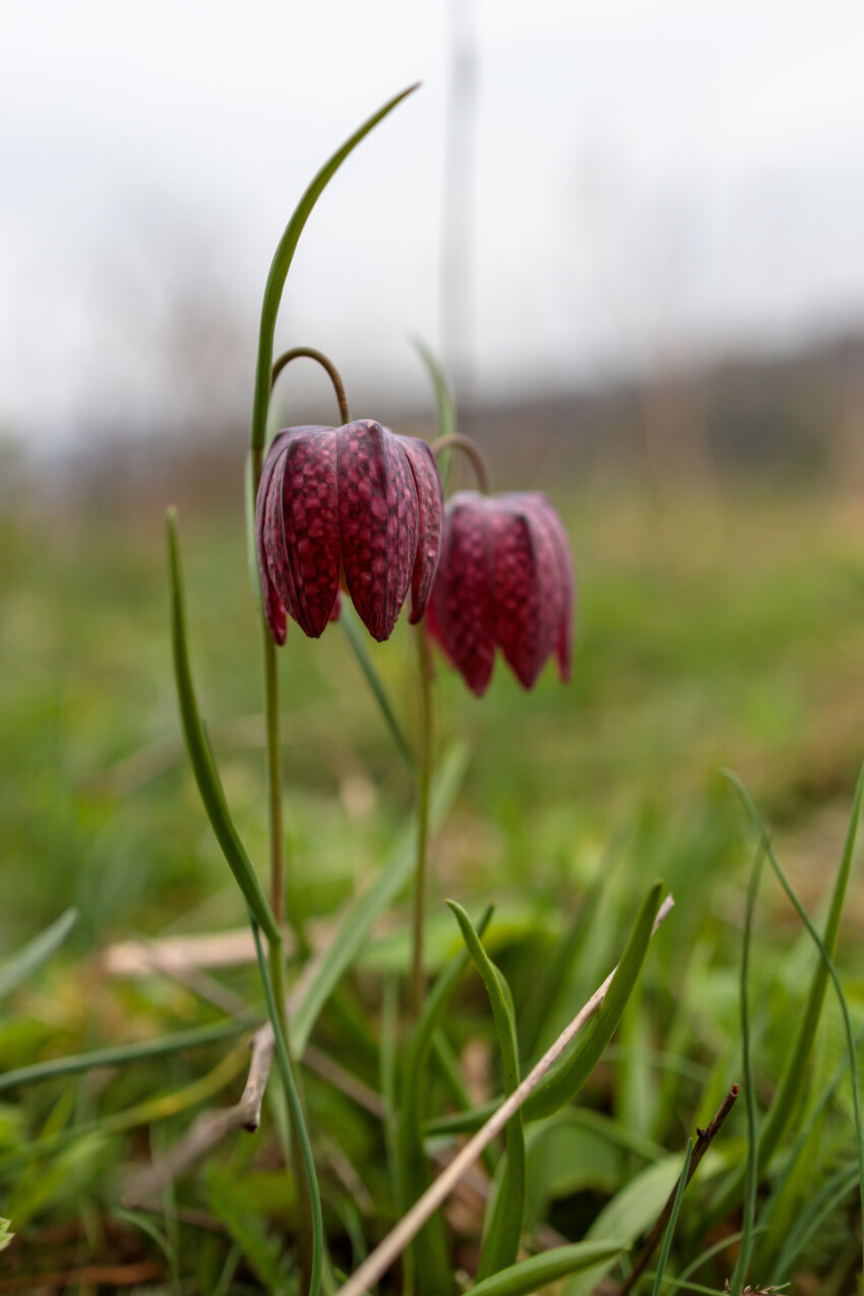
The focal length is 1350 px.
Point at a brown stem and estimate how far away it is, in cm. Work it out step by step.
Pixel: (423, 827)
Edges: (415, 1017), (423, 625)
Span in pixels = √((423 − 415)² + (1017 − 625)²) = 392 px
True span ≈ 8.1 cm
Distance from the camera = focal length × true span / span in pixels = 1350 × 8.1 / 392 = 27.9 cm
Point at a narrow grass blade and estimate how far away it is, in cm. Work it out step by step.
Pixel: (204, 757)
Edges: (170, 508), (270, 940)
Span in pixels = √((270 − 170)² + (940 − 508)²) = 443 px
True span ≈ 7.4 cm
Distance from the camera = focal length × true span / span in pixels = 1350 × 7.4 / 443 = 22.6 cm
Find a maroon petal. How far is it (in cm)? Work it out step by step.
Pixel: (376, 522)
Edges: (368, 419), (381, 639)
Span in pixels = √((381 − 368)² + (639 − 419)²) = 220 px
True span ≈ 3.9 cm
Distance from the camera = focal length × true span / span in pixels = 1350 × 3.9 / 220 = 23.9 cm
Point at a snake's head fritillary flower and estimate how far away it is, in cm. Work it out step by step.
Pixel: (346, 526)
Edges: (317, 636), (372, 422)
Span in pixels = √((372 − 317)² + (636 − 422)²) = 221 px
True span ≈ 3.9 cm
Distance from the camera = focal length × true span / span in pixels = 1350 × 3.9 / 221 = 23.8 cm
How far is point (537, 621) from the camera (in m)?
0.288
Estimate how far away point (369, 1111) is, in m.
0.326
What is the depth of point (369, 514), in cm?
23.6
